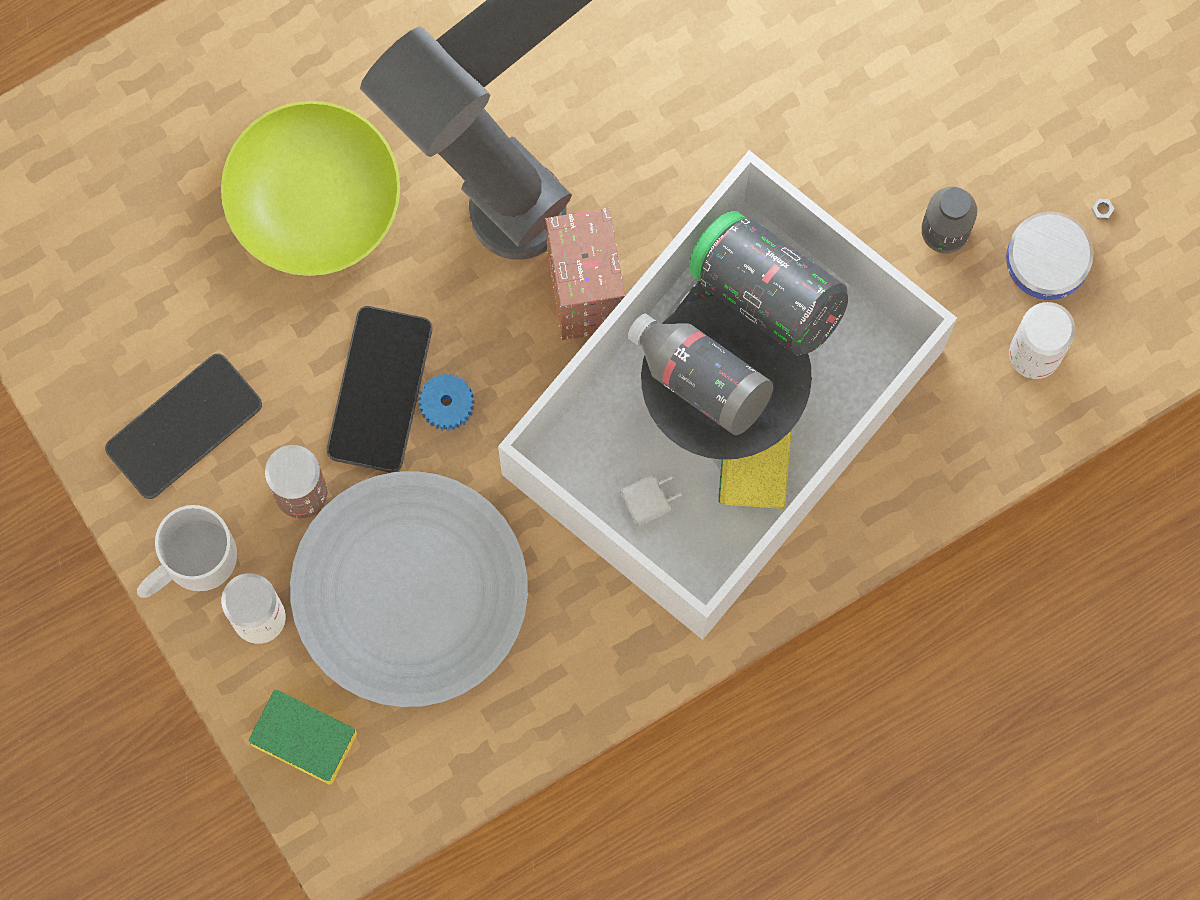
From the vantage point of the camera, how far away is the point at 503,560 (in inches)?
171.82

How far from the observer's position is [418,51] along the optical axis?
12.013ft

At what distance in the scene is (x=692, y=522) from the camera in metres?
4.384

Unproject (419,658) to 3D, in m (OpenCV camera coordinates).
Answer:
(-0.179, 0.207, 4.359)

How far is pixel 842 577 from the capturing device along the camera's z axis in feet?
14.362

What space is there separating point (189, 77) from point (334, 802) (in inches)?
29.61

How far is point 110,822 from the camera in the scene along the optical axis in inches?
201.15

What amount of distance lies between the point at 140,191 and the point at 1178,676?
1.436 meters

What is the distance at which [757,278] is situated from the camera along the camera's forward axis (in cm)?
424.4

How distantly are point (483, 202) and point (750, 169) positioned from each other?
0.265 metres

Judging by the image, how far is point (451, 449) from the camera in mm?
4399

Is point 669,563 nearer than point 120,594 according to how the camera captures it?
Yes

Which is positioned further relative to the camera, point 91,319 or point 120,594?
point 120,594

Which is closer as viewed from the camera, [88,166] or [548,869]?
[88,166]

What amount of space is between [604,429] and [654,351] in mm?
154

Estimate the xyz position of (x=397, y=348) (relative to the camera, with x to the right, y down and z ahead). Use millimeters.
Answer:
(-203, -102, 4407)

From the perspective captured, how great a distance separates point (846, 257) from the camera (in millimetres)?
4327
